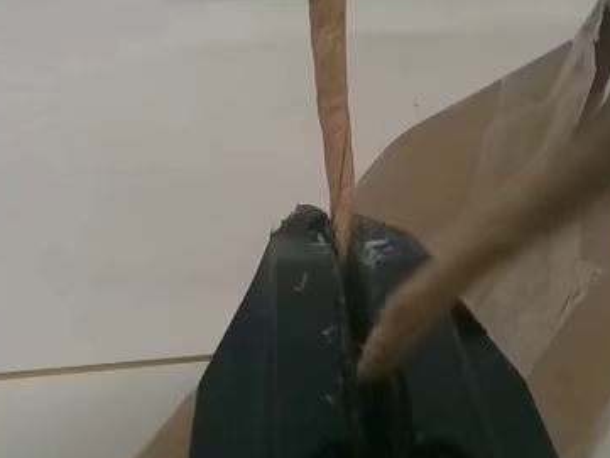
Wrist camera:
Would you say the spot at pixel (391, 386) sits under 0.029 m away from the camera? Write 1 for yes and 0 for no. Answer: 0
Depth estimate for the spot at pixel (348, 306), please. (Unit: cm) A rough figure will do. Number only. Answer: 8
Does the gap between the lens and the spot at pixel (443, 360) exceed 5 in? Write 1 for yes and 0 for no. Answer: 0
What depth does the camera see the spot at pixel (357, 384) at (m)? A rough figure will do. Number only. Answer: 0.07
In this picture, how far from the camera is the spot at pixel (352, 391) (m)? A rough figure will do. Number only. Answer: 0.07
